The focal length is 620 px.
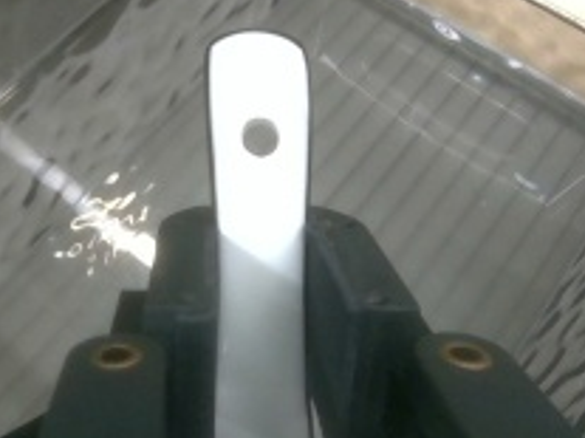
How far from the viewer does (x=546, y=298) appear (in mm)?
223

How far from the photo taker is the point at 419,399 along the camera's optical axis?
7.0 cm

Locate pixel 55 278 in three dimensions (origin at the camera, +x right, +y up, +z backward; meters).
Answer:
(-0.082, -0.021, -0.203)

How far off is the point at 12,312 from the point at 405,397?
0.163 m

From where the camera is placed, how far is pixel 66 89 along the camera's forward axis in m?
0.167

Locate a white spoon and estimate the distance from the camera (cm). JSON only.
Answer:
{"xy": [255, 179], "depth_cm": 8.6}

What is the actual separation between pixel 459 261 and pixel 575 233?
4.4cm

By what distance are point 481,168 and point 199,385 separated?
0.625 feet

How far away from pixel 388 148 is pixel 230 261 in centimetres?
16.0

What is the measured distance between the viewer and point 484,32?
25.8 centimetres

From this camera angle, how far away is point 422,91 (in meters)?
0.251

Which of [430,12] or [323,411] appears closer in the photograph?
[323,411]

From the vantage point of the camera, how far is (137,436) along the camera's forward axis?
0.178ft

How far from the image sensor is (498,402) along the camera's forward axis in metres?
0.065

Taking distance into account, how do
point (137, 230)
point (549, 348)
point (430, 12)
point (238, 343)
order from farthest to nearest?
point (430, 12) > point (137, 230) > point (549, 348) > point (238, 343)

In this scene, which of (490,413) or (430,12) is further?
(430,12)

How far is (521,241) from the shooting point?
0.754 ft

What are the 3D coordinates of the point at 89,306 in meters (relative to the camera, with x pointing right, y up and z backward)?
(-0.069, -0.030, -0.201)
